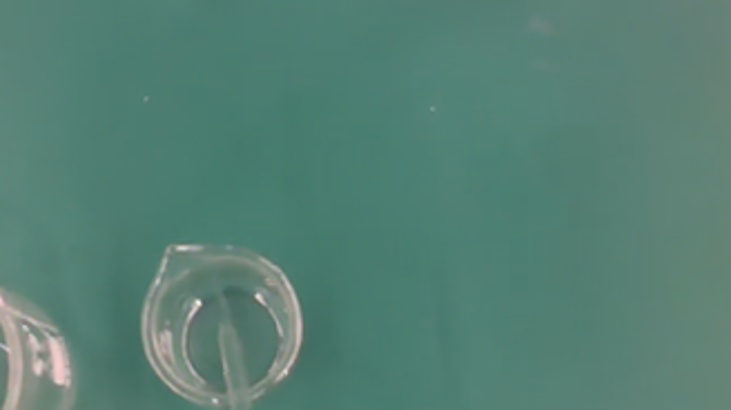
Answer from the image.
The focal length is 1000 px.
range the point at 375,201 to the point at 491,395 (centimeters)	9.8
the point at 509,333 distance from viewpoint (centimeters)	44.2
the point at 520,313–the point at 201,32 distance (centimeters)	19.1
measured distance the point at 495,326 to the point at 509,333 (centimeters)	0.6
